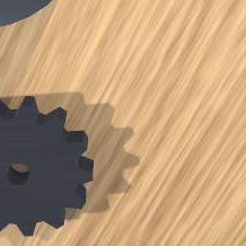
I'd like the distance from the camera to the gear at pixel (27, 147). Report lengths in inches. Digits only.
7
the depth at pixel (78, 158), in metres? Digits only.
0.20
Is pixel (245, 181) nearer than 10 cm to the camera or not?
no
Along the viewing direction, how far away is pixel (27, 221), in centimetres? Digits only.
20
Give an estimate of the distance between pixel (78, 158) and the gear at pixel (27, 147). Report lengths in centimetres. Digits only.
2
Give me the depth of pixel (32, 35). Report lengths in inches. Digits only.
7
